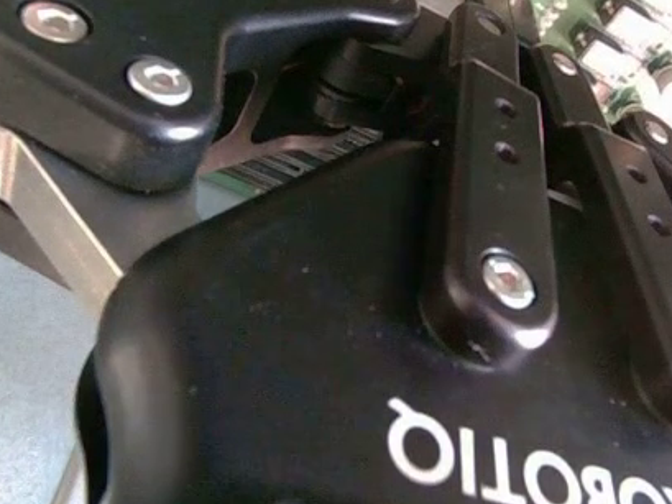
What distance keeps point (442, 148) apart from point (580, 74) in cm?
5.5

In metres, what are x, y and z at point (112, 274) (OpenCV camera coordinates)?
(-0.025, 0.003, 0.078)

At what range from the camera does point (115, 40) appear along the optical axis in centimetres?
8.6

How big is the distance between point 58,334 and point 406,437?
0.465ft

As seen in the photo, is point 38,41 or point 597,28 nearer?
point 38,41

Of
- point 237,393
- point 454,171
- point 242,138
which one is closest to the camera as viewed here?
point 237,393

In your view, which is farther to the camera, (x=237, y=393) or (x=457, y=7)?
(x=457, y=7)

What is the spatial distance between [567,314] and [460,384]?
23mm

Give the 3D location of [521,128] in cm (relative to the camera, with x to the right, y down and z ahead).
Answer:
(3.0, -2.0, 10.2)

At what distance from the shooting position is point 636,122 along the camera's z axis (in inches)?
5.08

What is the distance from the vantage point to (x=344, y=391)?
66mm

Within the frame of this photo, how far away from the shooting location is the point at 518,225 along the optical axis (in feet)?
0.277

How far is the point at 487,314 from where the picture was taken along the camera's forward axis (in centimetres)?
7.2

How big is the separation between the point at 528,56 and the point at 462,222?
70 mm

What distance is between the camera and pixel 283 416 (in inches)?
2.47

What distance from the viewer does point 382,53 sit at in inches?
4.75

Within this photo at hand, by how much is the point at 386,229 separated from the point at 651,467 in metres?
0.042

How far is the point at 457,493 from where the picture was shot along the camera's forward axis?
0.206ft

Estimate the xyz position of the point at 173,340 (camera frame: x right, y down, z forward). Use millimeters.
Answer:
(-15, 8, 66)

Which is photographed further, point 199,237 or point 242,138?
point 242,138

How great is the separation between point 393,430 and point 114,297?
32mm

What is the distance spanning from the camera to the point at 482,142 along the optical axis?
94mm

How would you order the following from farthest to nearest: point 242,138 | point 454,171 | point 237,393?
1. point 242,138
2. point 454,171
3. point 237,393
